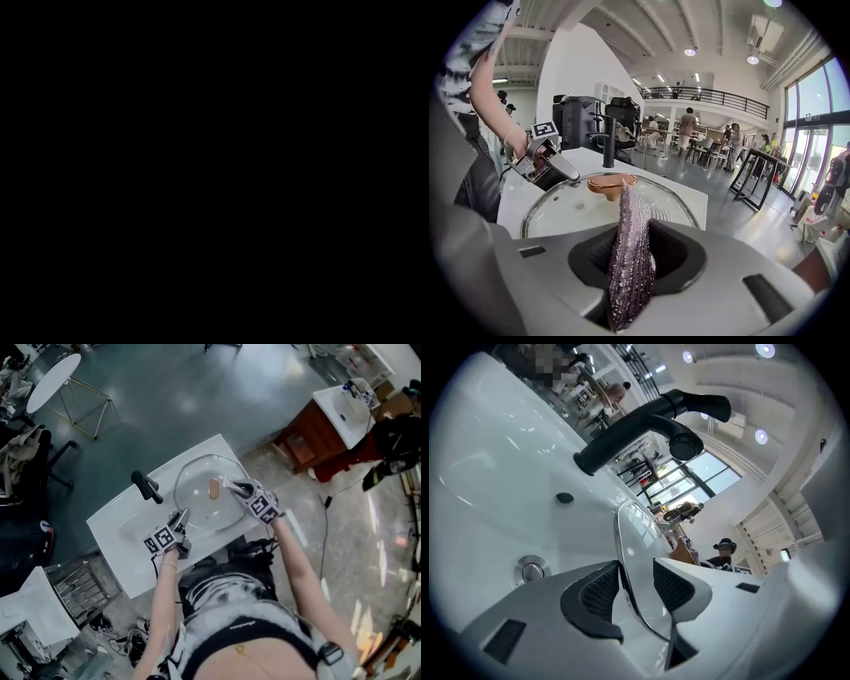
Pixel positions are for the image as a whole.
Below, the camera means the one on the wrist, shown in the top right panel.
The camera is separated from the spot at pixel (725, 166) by 254.5 cm.
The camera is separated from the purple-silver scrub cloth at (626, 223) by 7.7 cm.
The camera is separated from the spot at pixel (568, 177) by 18.7 cm.
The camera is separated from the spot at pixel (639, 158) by 211.9 cm.
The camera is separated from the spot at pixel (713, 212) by 88.0 cm.
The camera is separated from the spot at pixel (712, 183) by 152.1 cm.
